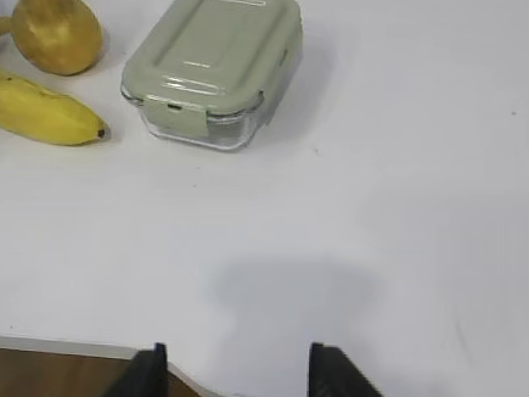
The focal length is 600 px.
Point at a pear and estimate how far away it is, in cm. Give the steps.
Position in the image: (57, 28)
Edges: (11, 34), (102, 34)
Size in pixels = 102 - 11 = 91 px
True size ≈ 7.2 cm
Depth = focal length · true size / size in pixels = 600 · 7.2 / 91 = 47.5 cm
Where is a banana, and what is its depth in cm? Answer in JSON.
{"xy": [13, 93], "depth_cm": 44.6}
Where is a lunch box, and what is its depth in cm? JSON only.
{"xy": [213, 65], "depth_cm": 41.5}
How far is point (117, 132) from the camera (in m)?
0.470
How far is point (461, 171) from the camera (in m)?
0.426
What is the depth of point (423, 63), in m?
0.497
